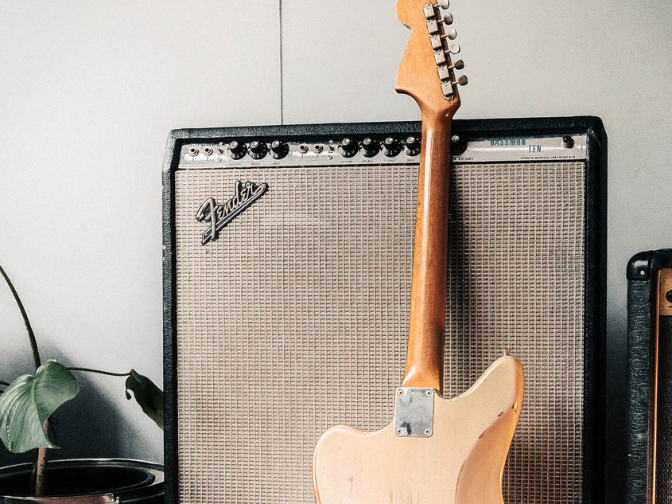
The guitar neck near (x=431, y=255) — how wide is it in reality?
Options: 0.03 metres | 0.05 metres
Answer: 0.05 metres
